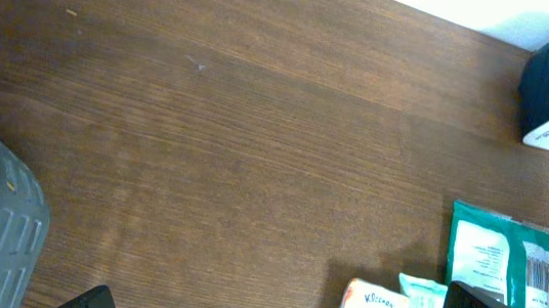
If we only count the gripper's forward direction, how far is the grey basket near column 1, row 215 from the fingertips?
Roughly 8.8 cm.

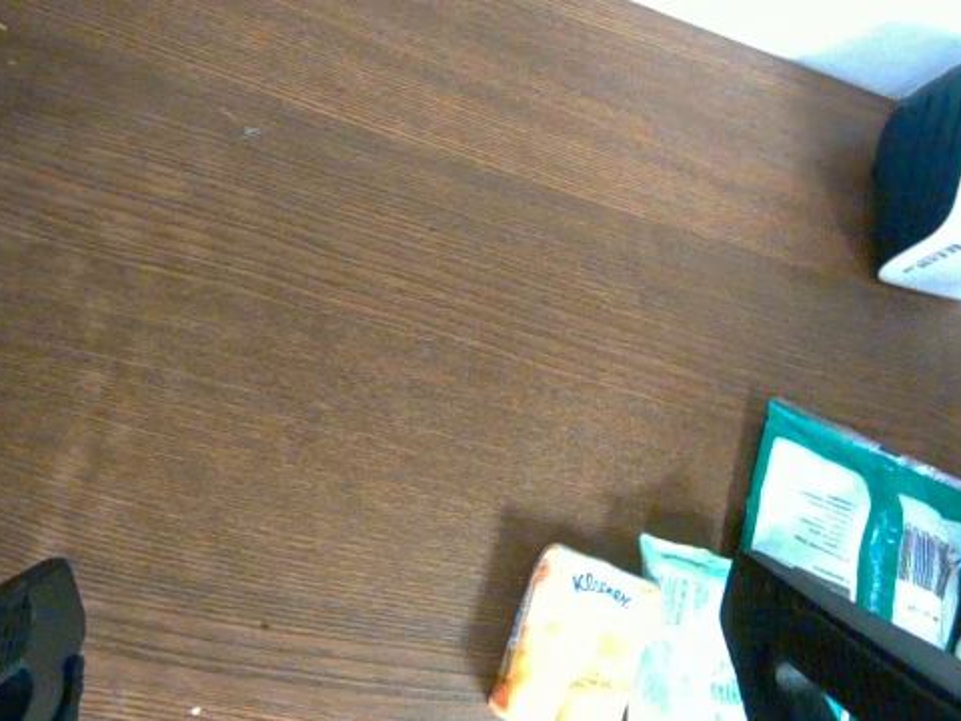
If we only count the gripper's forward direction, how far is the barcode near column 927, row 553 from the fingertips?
Roughly 19.3 cm.

